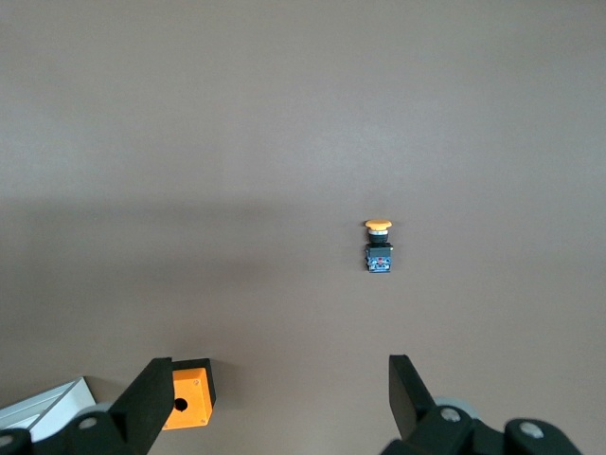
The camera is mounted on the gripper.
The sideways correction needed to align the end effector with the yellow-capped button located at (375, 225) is 11.8 centimetres to the right.
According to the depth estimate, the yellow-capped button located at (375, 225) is 54.3 centimetres from the camera.
